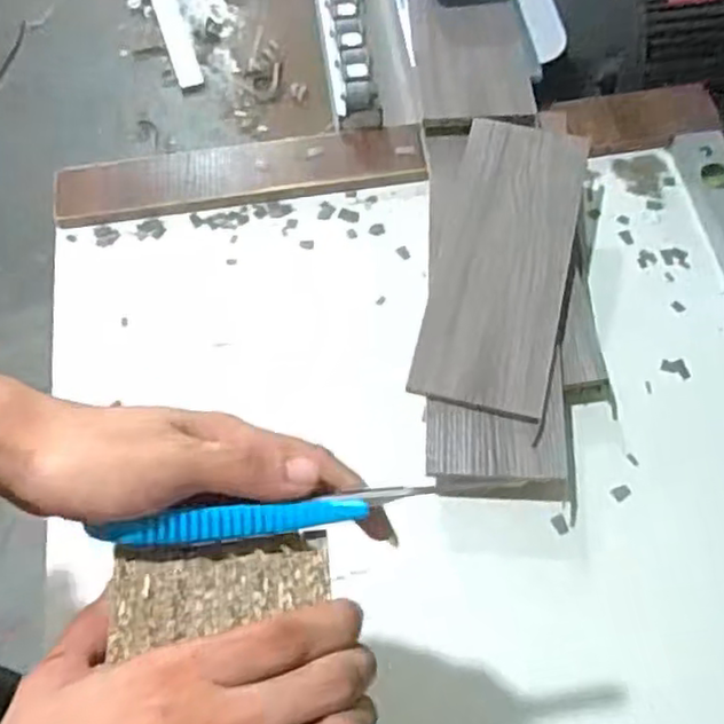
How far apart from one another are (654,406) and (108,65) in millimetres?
1797

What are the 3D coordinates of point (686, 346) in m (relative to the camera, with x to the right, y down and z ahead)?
(0.304, -0.014, 0.717)

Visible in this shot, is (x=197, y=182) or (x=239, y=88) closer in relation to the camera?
(x=197, y=182)

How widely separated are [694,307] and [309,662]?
22.63 inches

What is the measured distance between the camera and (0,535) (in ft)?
4.311

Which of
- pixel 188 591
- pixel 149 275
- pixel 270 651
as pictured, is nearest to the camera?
pixel 270 651

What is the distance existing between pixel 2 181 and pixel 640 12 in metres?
1.516

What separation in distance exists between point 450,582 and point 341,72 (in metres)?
0.525

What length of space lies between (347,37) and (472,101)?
0.153 metres

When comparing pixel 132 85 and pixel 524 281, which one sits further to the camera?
pixel 132 85

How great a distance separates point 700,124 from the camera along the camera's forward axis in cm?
81.2

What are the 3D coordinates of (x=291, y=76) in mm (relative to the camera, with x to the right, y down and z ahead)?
(-175, -708, 1901)

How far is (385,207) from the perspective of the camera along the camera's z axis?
79.3cm

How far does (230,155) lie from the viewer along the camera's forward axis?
2.644 feet

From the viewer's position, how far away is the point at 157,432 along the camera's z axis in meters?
0.318

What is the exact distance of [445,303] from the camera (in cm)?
67.8

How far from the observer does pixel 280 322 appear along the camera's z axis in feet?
2.430

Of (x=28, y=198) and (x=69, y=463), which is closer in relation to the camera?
(x=69, y=463)

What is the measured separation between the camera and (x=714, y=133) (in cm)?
80.7

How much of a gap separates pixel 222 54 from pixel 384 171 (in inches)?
53.89

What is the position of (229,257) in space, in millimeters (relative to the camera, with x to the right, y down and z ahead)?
(-134, -106, 776)

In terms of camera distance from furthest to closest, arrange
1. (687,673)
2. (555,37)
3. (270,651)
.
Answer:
(555,37) → (687,673) → (270,651)

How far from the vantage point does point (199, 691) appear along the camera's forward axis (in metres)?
0.290
